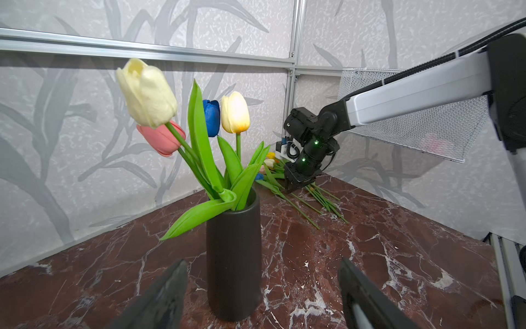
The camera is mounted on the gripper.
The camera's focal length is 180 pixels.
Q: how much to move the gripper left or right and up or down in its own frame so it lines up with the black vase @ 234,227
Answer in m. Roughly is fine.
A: 0.03 m to the left, 0.09 m down.
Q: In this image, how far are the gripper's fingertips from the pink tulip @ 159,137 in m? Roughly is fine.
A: 0.17 m.
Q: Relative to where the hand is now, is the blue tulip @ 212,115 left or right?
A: Left.
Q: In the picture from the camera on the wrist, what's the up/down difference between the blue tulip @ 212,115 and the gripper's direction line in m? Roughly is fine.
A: 0.04 m up.
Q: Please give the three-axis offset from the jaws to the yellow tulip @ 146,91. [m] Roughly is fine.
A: 0.08 m to the left, 0.07 m up, 0.07 m forward.
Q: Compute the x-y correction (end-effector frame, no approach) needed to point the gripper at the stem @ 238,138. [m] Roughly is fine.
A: 0.03 m to the left, 0.01 m up.
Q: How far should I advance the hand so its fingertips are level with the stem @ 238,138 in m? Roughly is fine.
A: 0.17 m.
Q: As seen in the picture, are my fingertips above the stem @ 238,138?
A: No.
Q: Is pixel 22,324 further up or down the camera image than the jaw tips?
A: Down.
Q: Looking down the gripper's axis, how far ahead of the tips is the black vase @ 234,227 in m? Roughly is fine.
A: 0.12 m.
